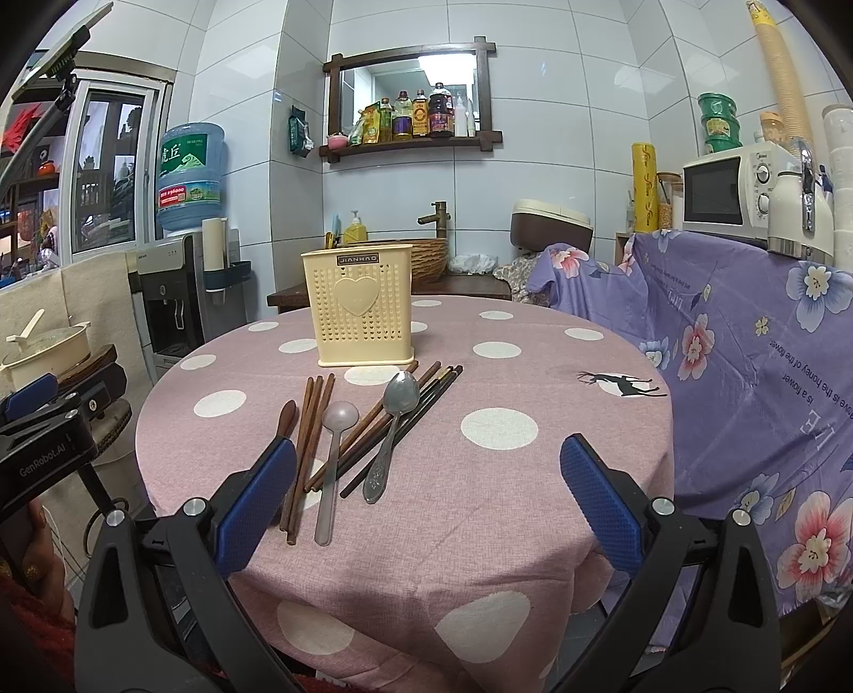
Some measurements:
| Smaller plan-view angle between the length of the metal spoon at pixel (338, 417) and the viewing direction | 1 degree |
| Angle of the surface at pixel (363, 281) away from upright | 0 degrees |
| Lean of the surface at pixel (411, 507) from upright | 90 degrees |
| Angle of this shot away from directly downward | 70 degrees |
